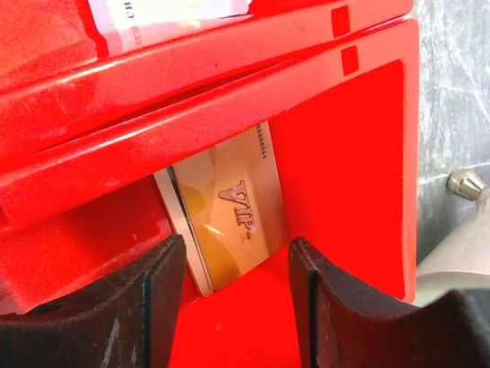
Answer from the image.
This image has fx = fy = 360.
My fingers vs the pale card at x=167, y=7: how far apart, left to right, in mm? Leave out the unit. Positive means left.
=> 25
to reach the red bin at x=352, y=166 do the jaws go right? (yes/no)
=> yes
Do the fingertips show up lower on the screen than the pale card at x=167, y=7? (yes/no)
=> yes
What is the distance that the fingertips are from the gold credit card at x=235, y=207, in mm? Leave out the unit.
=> 29
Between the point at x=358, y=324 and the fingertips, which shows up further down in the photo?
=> the point at x=358, y=324
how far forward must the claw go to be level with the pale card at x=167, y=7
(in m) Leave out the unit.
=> 0.045
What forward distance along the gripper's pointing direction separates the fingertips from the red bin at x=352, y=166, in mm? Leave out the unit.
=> 21
